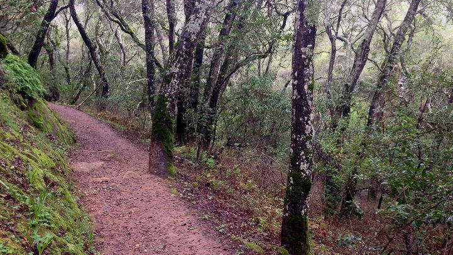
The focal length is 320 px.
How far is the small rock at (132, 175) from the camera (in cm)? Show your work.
Opposite edges: (122, 176), (139, 175)
Physical size ≈ 42.6 cm
Size in the image = √((139 - 122)² + (176 - 175)²) = 17 px
Distance = focal length × physical size / size in the image = 320 × 42.6 / 17 = 801.9 cm
